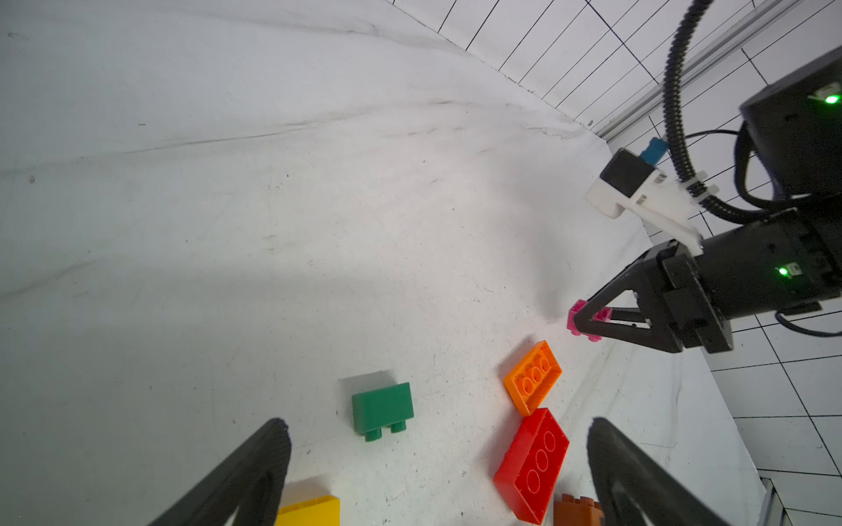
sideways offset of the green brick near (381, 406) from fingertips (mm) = left: 31
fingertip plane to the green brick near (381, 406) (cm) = 5.3
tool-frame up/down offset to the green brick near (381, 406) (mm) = down: 55
